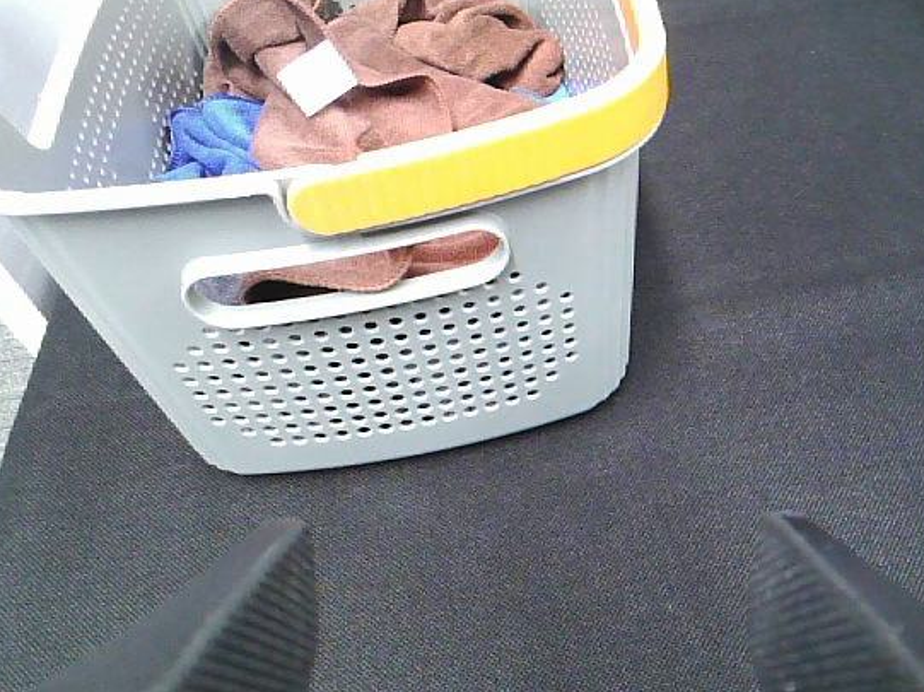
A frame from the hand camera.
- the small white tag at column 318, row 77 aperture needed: 1.3 in
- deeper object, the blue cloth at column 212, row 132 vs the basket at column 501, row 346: The blue cloth
